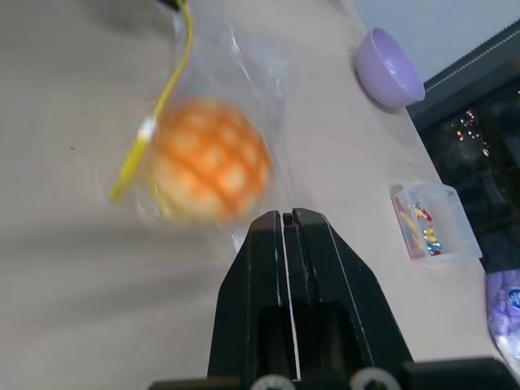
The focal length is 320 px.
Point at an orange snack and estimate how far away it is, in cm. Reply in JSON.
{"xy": [212, 166], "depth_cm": 18.9}
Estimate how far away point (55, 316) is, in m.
0.15
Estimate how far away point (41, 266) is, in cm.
15.2
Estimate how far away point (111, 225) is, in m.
0.18
